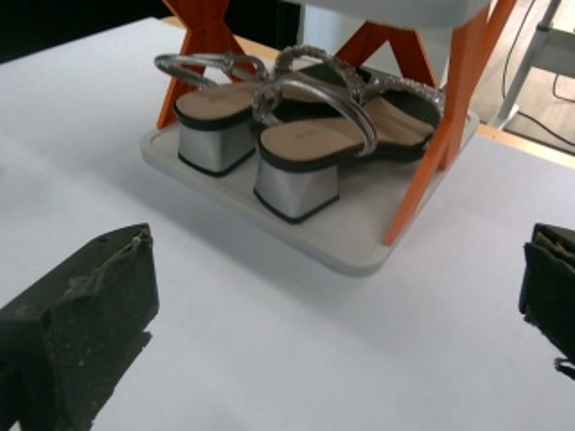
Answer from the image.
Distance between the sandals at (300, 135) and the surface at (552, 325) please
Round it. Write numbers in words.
twenty-one centimetres

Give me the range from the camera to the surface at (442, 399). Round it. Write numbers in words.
twenty-one centimetres

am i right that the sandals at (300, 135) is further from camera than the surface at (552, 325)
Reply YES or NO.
YES

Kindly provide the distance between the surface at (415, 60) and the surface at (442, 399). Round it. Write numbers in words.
thirty-three centimetres

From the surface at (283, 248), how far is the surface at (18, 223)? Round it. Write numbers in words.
twenty centimetres

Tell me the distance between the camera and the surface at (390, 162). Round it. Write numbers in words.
thirty-four centimetres

